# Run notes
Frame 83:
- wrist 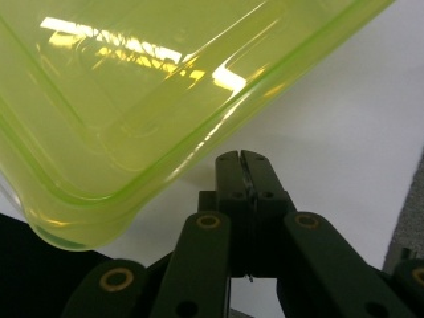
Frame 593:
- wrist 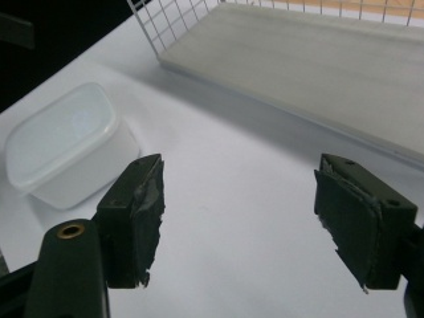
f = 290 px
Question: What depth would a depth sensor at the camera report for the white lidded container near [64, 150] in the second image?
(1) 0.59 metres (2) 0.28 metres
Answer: 2

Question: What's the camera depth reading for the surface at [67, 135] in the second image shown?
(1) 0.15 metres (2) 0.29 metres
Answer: 2

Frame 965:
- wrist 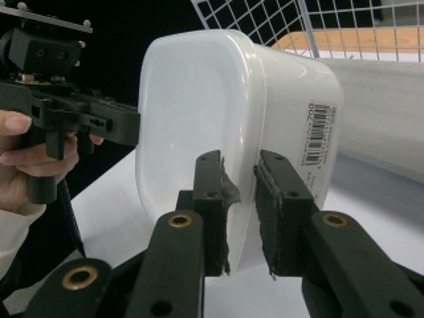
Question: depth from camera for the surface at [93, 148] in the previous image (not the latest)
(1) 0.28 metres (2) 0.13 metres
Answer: 1

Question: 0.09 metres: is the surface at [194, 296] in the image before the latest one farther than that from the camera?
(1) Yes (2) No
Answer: 1

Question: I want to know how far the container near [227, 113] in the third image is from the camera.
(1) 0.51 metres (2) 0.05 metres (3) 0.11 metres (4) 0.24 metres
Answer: 3

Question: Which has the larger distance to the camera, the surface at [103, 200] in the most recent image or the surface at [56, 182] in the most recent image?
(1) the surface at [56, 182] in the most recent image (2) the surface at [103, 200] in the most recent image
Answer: 2

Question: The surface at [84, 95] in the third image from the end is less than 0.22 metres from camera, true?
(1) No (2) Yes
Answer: 2

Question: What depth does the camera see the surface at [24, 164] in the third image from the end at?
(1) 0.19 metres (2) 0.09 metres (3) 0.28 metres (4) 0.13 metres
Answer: 4

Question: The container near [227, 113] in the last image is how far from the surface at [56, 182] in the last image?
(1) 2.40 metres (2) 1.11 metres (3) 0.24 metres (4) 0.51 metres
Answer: 3

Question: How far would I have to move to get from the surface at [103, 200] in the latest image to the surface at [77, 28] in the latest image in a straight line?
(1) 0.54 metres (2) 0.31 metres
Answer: 2

